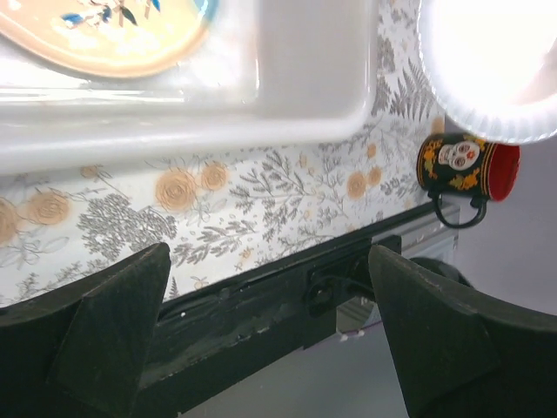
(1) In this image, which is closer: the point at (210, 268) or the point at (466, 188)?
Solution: the point at (210, 268)
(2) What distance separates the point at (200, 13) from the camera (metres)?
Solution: 0.296m
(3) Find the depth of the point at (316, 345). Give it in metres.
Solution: 0.491m
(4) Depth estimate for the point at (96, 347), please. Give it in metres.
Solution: 0.090m
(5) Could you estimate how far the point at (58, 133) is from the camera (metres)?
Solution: 0.163m
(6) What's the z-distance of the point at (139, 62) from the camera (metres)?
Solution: 0.276m
